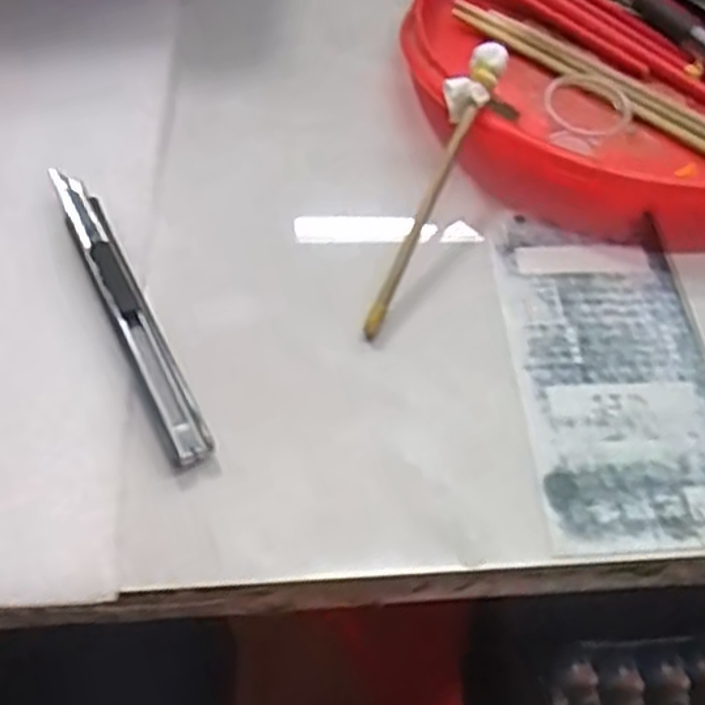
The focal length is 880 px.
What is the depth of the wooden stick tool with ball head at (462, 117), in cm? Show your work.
Edges: (503, 45), (363, 336)
True size across the view ≈ 13.4 cm
Size in pixels = √((503 − 363)² + (336 − 45)²) = 323 px
Distance from the camera = focal length × true size ÷ size in pixels = 880 × 13.4 ÷ 323 = 36.5 cm
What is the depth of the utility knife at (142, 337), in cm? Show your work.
Edges: (68, 176), (199, 466)
True size across the view ≈ 11.9 cm
Size in pixels = √((199 − 68)² + (466 − 176)²) = 318 px
Distance from the camera = focal length × true size ÷ size in pixels = 880 × 11.9 ÷ 318 = 32.9 cm
